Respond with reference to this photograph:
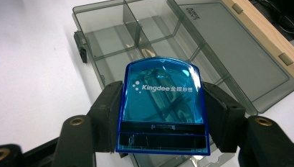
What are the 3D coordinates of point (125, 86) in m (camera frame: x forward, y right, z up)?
(0.087, -0.012, -0.002)

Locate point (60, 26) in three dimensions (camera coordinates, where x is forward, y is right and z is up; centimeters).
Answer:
(21.7, -12.0, 8.0)

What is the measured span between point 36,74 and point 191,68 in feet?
0.593

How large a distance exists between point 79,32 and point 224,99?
6.31 inches

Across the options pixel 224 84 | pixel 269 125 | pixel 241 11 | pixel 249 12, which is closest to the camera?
pixel 269 125

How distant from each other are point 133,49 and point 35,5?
15.9 cm

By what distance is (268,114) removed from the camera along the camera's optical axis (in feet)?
0.670

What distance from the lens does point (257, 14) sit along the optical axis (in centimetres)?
33.2

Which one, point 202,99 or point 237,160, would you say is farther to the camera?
point 237,160

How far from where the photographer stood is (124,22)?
0.750 ft

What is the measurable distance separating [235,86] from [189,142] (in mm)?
127

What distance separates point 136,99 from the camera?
0.272ft

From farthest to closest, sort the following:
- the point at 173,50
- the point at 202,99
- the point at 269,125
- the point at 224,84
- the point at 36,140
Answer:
the point at 173,50
the point at 224,84
the point at 36,140
the point at 202,99
the point at 269,125

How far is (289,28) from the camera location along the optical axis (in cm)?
131.5

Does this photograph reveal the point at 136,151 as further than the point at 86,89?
No

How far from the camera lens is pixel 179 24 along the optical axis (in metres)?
0.218

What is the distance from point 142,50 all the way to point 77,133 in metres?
0.161

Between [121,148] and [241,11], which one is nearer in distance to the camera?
[121,148]

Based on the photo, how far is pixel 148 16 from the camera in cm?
24.5

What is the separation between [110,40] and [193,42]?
0.118 meters

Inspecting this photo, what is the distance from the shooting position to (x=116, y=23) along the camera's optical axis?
22.7 centimetres

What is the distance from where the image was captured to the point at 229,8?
28.1cm

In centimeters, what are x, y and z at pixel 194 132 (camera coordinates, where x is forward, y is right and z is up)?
(7.3, 2.2, -2.3)
